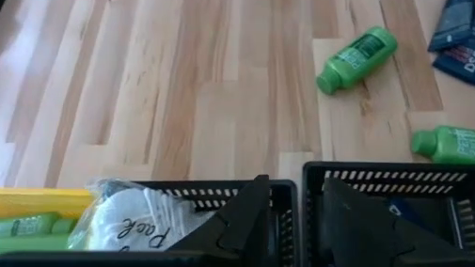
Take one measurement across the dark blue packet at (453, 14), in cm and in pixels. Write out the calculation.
True size ≈ 3.7 cm
Edges: (442, 10), (471, 22)
Size in pixels = sqrt((471 - 442)^2 + (22 - 10)^2) = 31 px
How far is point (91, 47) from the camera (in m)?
0.37
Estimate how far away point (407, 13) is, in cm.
37.5
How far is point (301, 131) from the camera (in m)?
0.32
